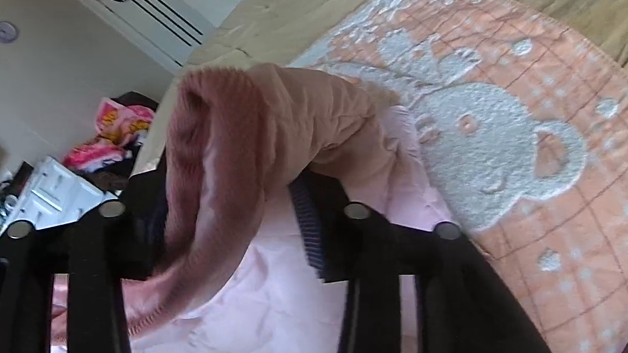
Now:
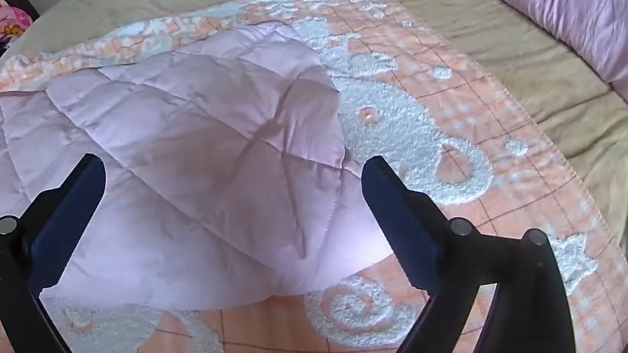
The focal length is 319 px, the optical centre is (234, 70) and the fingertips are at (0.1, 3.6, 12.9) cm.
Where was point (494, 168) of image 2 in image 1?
[588, 142]
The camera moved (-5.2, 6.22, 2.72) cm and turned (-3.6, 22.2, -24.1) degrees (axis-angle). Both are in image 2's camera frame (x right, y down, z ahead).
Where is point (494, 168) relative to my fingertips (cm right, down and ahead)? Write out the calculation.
Match in image 1: (588, 142)
Lens distortion: too large to triangulate
Estimated depth ≈ 19.6 cm
Right of the camera ≈ 22.5 cm
Down from the camera ≈ 8.4 cm
From the fingertips = (right, down, depth) − fingertips = (22.5, 8.4, 19.6) − (0.1, 3.6, 12.9) = (22.4, 4.8, 6.7) cm
Would the fingertips close on that exact spot? no
